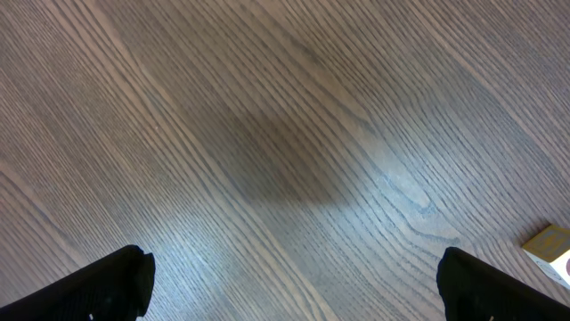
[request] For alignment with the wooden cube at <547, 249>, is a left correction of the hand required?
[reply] No.
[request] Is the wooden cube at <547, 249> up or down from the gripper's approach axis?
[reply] down
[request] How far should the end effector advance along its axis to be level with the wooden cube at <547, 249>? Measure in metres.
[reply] 0.090
